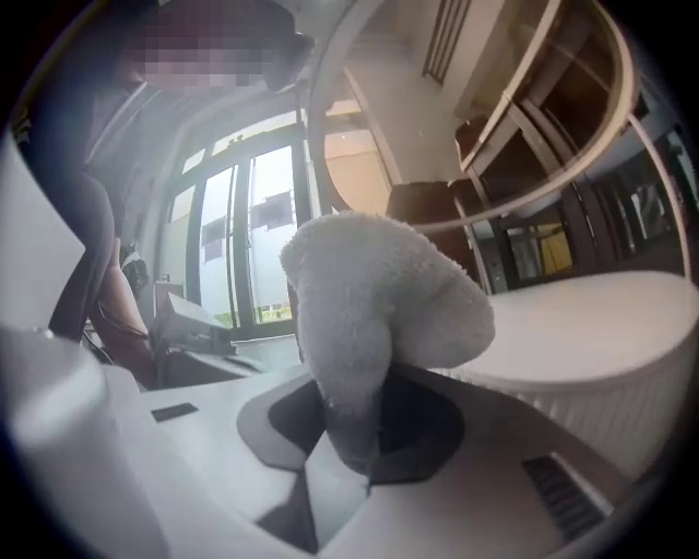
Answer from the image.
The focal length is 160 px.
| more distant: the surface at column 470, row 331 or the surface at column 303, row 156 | surface at column 303, row 156 |
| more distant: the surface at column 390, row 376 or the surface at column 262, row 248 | surface at column 262, row 248 |
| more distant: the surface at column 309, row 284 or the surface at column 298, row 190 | surface at column 298, row 190 |
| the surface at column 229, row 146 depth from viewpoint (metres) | 1.7 |
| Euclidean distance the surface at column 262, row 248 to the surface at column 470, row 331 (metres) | 1.9 |
